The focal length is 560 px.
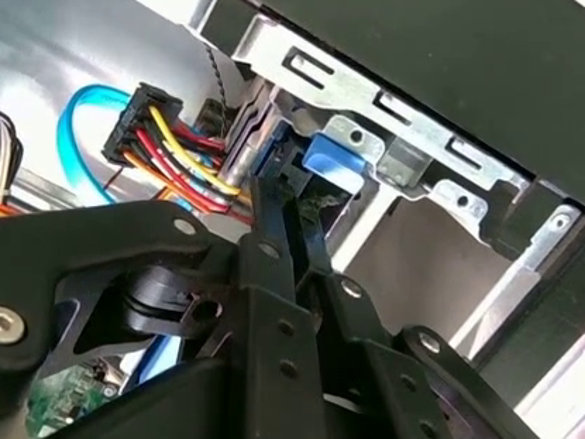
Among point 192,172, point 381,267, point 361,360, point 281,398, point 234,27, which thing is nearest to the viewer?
point 281,398

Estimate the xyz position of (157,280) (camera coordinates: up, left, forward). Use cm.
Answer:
(-1.2, 2.6, 10.4)

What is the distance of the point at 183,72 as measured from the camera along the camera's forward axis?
0.963ft

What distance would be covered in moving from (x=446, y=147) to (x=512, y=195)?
0.025 metres

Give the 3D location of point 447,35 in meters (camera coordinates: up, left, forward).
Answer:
(0.041, -0.034, 0.131)

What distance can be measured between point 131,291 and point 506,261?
10.9 cm

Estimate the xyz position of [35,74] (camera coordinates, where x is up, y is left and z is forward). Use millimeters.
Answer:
(77, 136, 286)

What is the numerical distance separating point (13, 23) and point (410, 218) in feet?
0.733

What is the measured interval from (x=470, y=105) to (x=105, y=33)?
212mm

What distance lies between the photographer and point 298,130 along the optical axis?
15.6 cm

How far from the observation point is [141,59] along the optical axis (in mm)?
289

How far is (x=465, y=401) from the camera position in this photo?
105 mm

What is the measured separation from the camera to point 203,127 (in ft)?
0.901

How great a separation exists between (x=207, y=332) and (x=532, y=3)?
0.101 m

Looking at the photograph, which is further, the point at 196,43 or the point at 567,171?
the point at 196,43

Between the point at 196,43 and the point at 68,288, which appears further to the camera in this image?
the point at 196,43

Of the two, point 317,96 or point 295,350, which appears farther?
point 317,96

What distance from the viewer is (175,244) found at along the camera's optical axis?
0.102 metres

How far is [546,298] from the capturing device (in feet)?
0.514

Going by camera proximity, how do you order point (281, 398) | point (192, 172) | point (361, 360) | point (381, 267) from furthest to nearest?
point (381, 267) > point (192, 172) > point (361, 360) > point (281, 398)

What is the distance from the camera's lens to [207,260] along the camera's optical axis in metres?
0.113

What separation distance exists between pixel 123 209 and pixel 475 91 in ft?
0.281

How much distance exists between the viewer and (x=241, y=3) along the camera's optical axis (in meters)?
0.129
